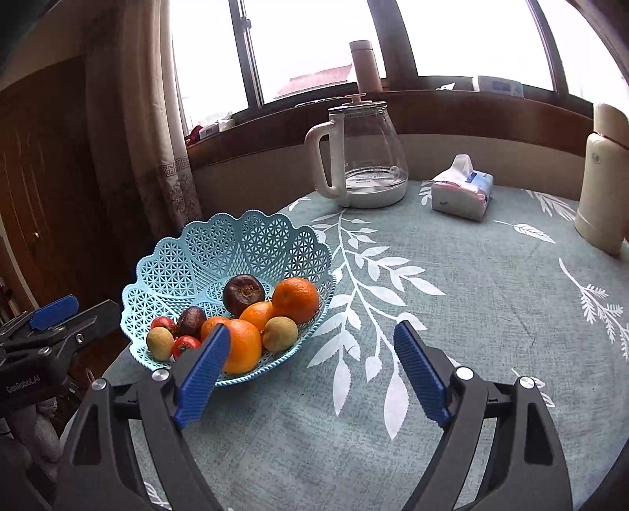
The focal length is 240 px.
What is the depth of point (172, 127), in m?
0.720
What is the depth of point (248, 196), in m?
0.840
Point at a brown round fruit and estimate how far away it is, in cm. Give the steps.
Position in the image: (243, 290)
Edges: (224, 304), (259, 281)
Size in the image = √((259 - 224)² + (304 - 281)²) = 42 px
True size ≈ 4.2 cm
Depth = focal length · true size / size in the image = 240 · 4.2 / 42 = 24.0 cm
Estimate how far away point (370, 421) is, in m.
0.133
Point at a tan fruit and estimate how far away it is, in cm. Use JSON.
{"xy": [280, 332], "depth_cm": 17.0}
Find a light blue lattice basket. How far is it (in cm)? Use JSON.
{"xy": [188, 270], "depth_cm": 27.0}
